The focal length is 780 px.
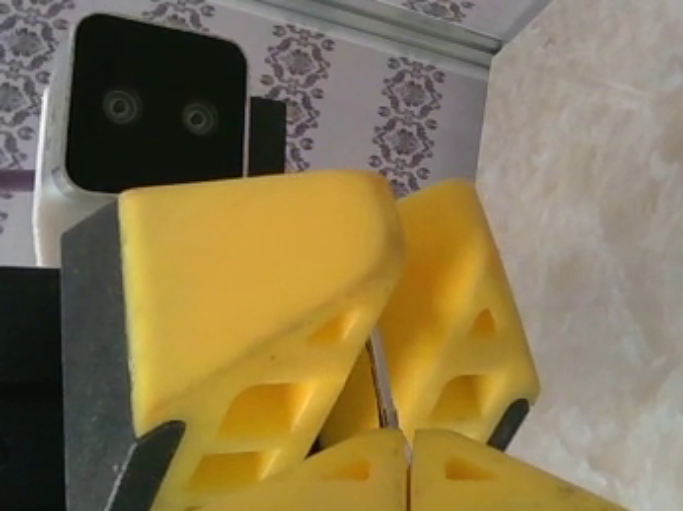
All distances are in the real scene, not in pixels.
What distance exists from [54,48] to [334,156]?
0.997 feet

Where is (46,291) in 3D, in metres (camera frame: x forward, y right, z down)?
(0.154, -0.056, 0.006)

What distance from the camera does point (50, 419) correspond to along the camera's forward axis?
0.490ft

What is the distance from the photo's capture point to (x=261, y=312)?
0.314ft

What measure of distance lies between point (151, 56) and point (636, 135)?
15.81 inches

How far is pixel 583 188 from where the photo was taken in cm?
56.1

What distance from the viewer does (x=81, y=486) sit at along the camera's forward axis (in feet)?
0.369

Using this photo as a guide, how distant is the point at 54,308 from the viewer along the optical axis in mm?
154

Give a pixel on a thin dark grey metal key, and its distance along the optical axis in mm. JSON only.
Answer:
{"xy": [383, 387], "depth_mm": 123}

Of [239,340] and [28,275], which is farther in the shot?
[28,275]

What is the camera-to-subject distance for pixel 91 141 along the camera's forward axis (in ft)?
0.584

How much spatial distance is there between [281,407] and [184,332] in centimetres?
1.9

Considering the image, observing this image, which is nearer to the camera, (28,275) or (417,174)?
(28,275)

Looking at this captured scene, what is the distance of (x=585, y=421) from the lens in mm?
499

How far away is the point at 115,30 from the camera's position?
7.07 inches

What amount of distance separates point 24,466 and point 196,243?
6.7 cm

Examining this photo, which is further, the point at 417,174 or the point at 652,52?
the point at 417,174

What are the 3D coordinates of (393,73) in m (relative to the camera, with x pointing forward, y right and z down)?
(0.866, 0.060, -0.207)
